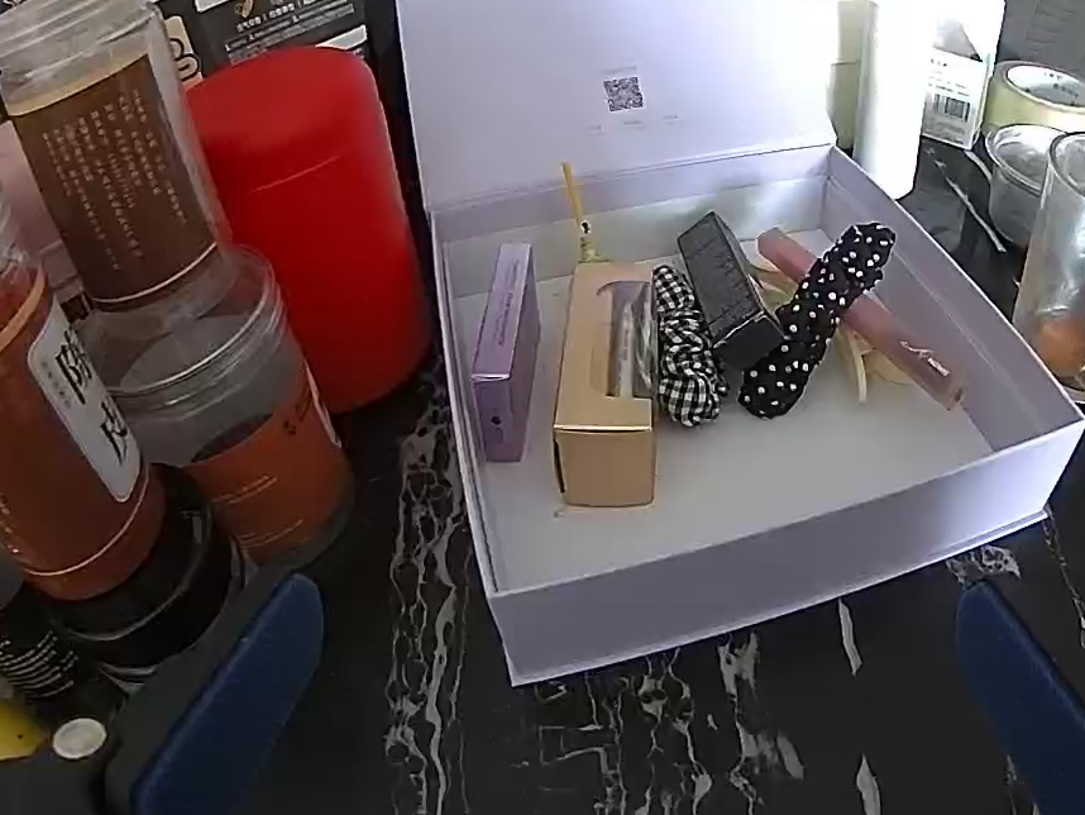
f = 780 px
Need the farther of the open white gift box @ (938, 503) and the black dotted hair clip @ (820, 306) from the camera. the black dotted hair clip
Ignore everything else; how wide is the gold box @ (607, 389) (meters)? 0.036 m
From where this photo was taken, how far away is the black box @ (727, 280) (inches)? 13.5 in
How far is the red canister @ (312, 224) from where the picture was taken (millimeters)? 281 mm
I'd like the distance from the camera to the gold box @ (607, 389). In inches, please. 11.5 in
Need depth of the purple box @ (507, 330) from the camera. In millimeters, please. 307 mm
